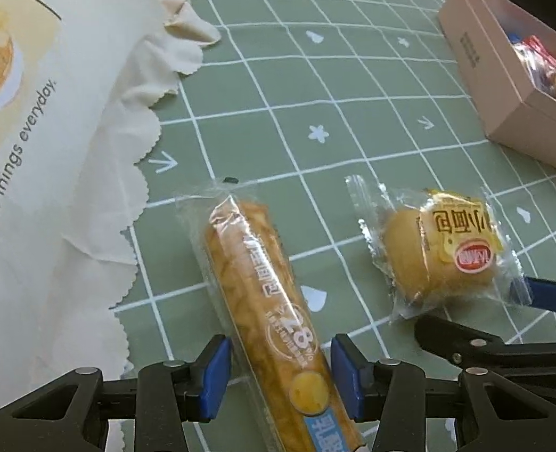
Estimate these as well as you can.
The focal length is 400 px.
(1) State how much farther from the camera the spot at pixel [494, 118] is than the spot at pixel [11, 369]. Roughly is fine.
Solution: Approximately 18 cm.
(2) Would the spot at pixel [513, 9] be more than 30 cm from the camera in this shot? True or false?
Solution: True.
(3) how far away is the spot at pixel [547, 87] from the camera in this shot
Roughly is fine.
Solution: Approximately 33 cm.
